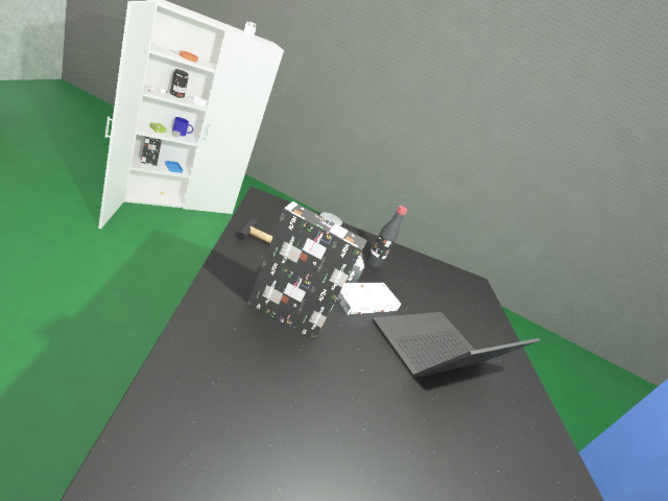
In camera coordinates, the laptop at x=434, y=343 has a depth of 1.159 m.
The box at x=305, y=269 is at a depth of 0.918 m.
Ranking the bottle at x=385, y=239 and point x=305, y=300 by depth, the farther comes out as the bottle at x=385, y=239.
